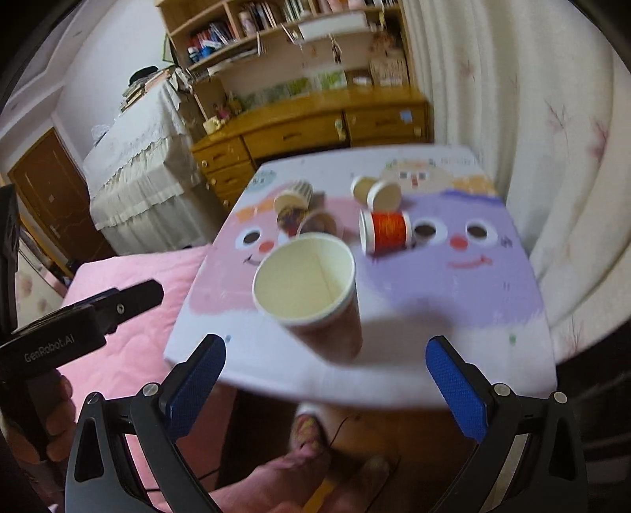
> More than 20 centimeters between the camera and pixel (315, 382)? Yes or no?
Yes.
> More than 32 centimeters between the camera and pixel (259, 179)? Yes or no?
Yes.
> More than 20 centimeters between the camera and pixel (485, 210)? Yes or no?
Yes.
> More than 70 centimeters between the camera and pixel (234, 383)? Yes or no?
No.
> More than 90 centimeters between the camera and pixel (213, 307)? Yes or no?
No.
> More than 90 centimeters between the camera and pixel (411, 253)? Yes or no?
No.
